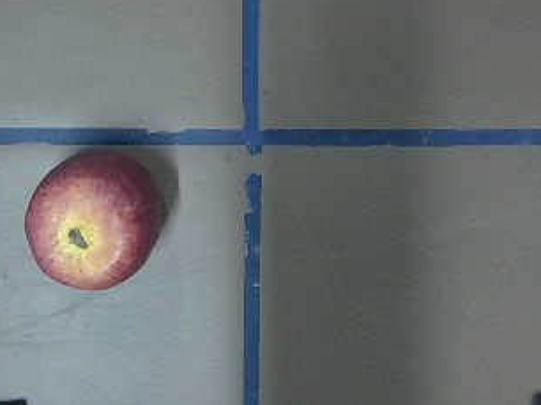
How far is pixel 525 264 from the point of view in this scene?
521mm

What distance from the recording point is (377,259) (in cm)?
51.5

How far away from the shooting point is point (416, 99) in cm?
49.8

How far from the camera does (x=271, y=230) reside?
0.508m

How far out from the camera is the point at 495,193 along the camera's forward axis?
1.679 feet

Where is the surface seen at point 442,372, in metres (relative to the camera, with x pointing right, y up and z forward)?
(0.106, -0.104, 0.531)

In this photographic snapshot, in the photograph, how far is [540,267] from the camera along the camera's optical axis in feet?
1.714

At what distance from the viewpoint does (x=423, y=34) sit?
49.0 cm

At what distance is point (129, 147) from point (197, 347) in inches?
5.18

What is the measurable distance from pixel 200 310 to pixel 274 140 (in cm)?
11.5

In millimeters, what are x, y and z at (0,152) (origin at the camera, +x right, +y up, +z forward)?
(-164, 30, 489)

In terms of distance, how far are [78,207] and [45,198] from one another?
20 mm

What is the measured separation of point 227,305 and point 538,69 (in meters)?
0.236

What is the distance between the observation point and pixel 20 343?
0.512 meters

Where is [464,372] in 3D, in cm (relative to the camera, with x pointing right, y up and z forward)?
(11.9, -10.4, 53.2)

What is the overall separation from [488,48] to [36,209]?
0.280 metres

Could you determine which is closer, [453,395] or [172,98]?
[172,98]

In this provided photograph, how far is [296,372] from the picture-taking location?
526 mm

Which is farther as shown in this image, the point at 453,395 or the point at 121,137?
the point at 453,395

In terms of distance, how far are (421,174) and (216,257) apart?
13.5 cm
